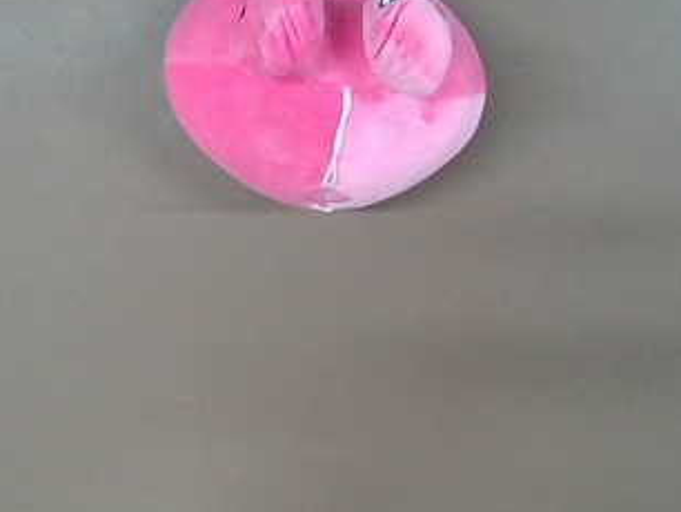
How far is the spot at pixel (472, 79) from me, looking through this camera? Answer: 50.7 cm
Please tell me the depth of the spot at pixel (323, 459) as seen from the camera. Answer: 64.1 cm
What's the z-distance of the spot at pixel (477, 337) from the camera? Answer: 62.6 cm
